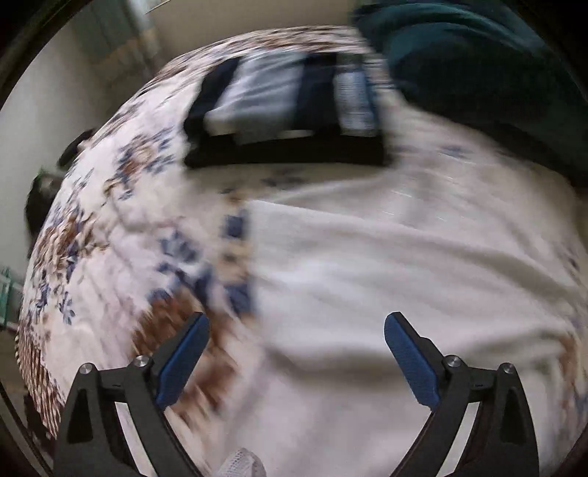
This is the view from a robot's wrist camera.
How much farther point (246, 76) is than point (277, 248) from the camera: 40 millimetres.
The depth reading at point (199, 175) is 319 millimetres.
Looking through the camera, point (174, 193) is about 309 millimetres away.
